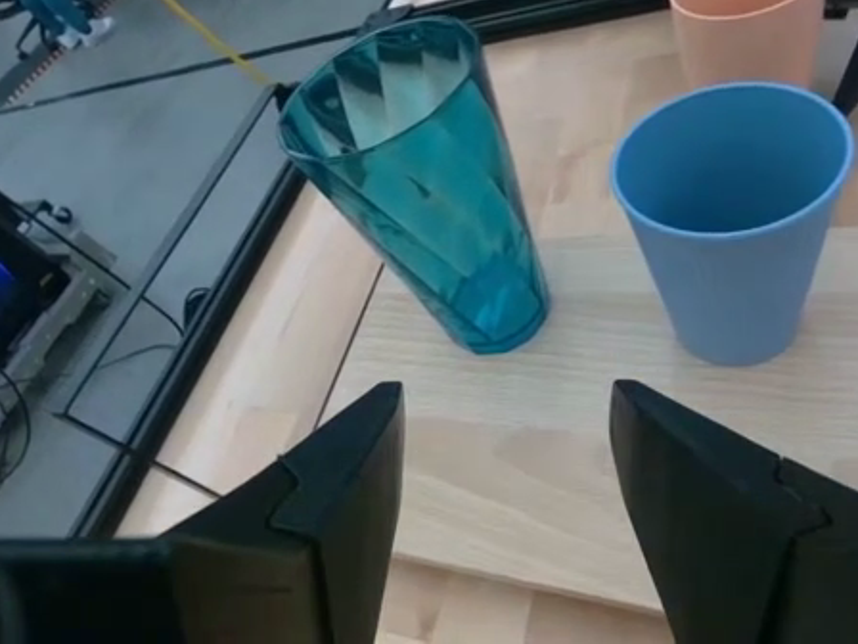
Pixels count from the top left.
To center on the orange cup, the arm must translate right.
To center on the teal tumbler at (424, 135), the arm must translate left.
For the fingertips to be even with the orange cup, the arm must advance 252 millimeters.
Ignoring sideways offset, the teal tumbler is ahead of the fingertips along the approach axis by 134 millimeters.
In the wrist view, the vertical jog that puts the tool tip in line with the orange cup is 72 millimeters up.
